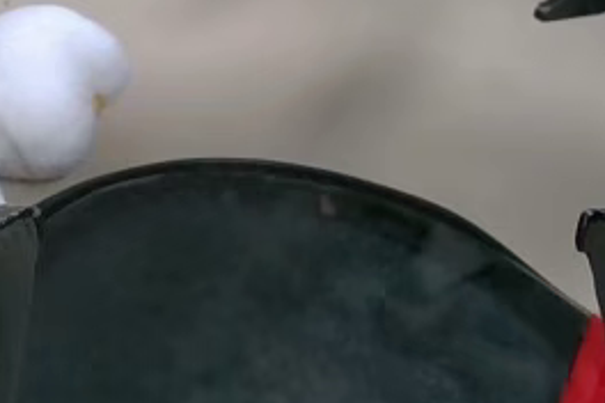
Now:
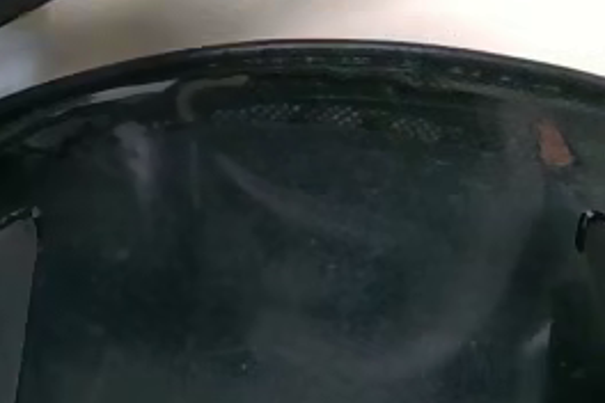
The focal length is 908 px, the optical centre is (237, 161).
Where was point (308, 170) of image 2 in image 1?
[243, 202]
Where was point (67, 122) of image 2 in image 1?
[133, 180]
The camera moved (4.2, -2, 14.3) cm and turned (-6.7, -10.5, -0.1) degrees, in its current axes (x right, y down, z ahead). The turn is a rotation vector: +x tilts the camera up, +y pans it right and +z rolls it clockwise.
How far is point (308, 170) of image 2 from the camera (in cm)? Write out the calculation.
Match in image 1: (243, 202)
Lens distortion: small
With the camera's turn undone = (243, 202) rotated by (6.7, 10.5, 0.1) degrees = (412, 95)
Shift in x = 412 - 308 = 104 px
Pixels from centre = 412 - 237 = 175 px
Depth = (focal length · move right - pixels from centre · move ahead) / shift = (908 · 4.2 - 175 · 14.3) / 104 = (3813.6 - 2502.5) / 104 = 1311.1 / 104 = 12.6 cm
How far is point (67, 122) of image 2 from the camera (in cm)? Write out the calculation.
Match in image 1: (133, 180)
Lens distortion: small
With the camera's turn undone = (133, 180) rotated by (6.7, 10.5, 0.1) degrees = (300, 73)
Shift in x = 300 - 67 = 233 px
Pixels from centre = 300 - 237 = 63 px
Depth = (focal length · move right - pixels from centre · move ahead) / shift = (908 · 4.2 - 63 · 14.3) / 233 = (3813.6 - 900.9) / 233 = 2912.7 / 233 = 12.5 cm
